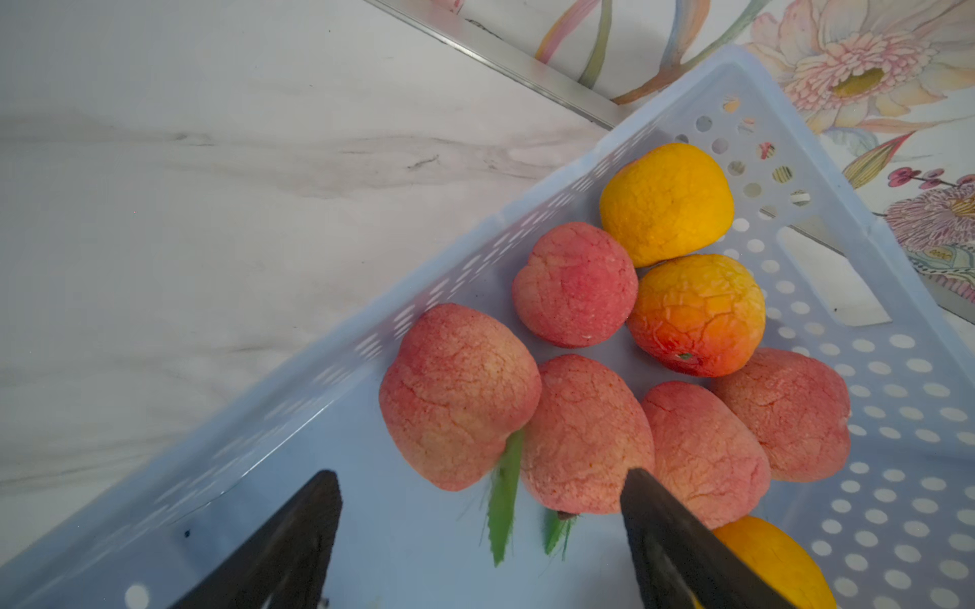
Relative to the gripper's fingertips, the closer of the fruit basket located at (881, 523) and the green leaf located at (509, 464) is the green leaf.
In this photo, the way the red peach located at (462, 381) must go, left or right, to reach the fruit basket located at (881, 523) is right.
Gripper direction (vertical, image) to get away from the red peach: down.
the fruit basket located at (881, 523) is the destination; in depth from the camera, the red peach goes farther
